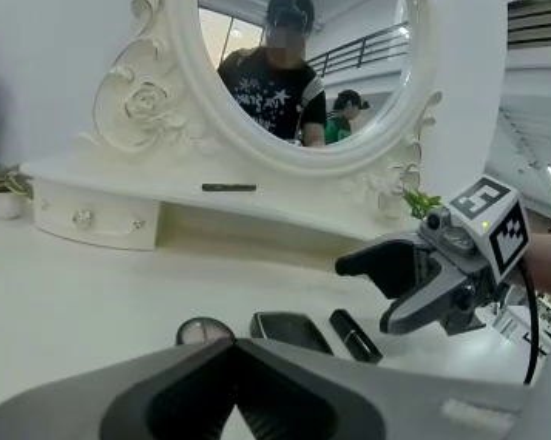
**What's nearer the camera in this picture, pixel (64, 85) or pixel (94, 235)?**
Pixel (94, 235)

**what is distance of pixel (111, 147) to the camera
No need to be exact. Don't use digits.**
Three hundred millimetres

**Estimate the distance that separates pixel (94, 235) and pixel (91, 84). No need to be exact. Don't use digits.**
Three hundred nine millimetres

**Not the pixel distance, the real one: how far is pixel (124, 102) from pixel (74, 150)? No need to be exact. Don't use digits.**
One hundred fifteen millimetres

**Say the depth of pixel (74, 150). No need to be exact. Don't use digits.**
Two hundred eighty millimetres

